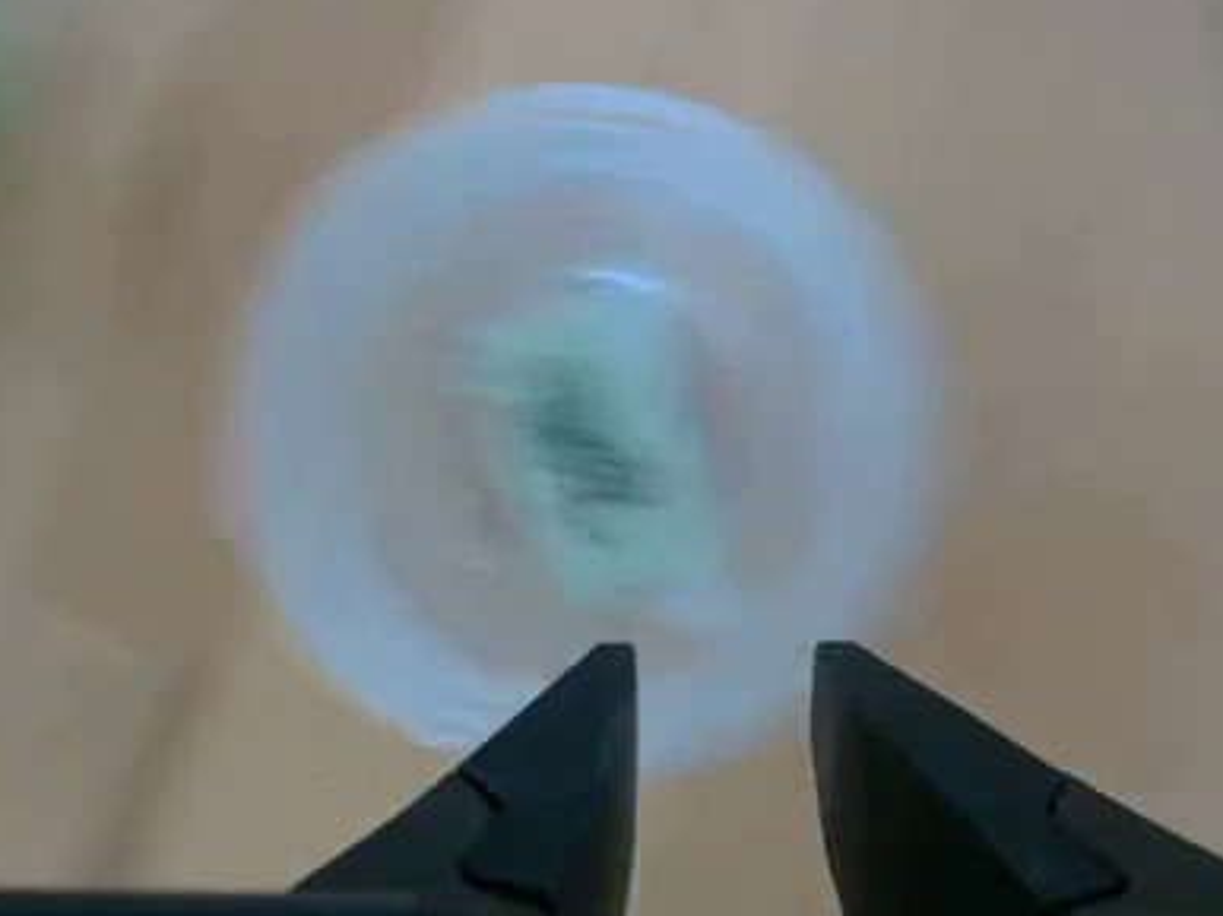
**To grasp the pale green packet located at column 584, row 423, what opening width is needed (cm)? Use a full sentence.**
In reality, the pale green packet located at column 584, row 423 is 3.8 cm wide.

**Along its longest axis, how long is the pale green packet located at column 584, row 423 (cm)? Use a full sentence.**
In the real world, the longest dimension of the pale green packet located at column 584, row 423 is about 5.4 cm.

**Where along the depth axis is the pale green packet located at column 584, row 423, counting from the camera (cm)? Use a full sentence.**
The pale green packet located at column 584, row 423 sits 18.3 cm from the camera.

